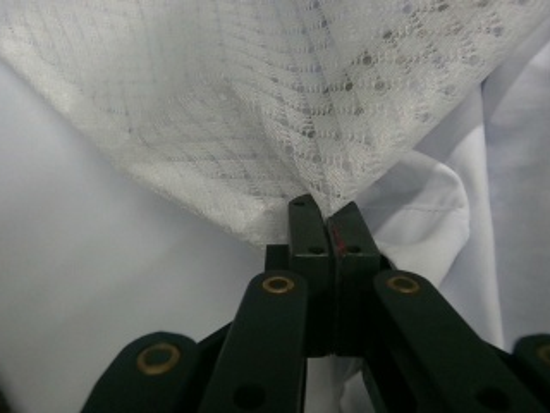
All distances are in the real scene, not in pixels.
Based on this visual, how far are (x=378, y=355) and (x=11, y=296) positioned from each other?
0.464 feet

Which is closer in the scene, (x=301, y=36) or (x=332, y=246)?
(x=332, y=246)

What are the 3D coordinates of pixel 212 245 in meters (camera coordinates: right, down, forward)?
(-0.025, 0.016, 0.150)

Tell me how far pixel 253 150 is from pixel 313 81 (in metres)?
0.031

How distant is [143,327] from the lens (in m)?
0.145

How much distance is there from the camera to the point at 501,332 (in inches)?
5.97

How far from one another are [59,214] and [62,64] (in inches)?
2.56

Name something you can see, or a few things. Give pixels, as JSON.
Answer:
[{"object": "mesh bag", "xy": [287, 95]}]

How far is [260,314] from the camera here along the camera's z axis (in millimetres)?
64

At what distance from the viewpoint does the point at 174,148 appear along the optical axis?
137 millimetres

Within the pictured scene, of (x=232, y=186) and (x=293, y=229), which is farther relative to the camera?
(x=232, y=186)

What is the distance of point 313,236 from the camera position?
0.086 m

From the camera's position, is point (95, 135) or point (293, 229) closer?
point (293, 229)

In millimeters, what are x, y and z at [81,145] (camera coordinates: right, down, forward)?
(-79, -25, 153)

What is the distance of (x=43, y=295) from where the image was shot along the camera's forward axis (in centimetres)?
14.5

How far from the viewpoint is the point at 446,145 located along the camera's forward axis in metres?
0.149

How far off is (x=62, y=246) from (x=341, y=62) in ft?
0.409

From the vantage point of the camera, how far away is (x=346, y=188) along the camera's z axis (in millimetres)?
99
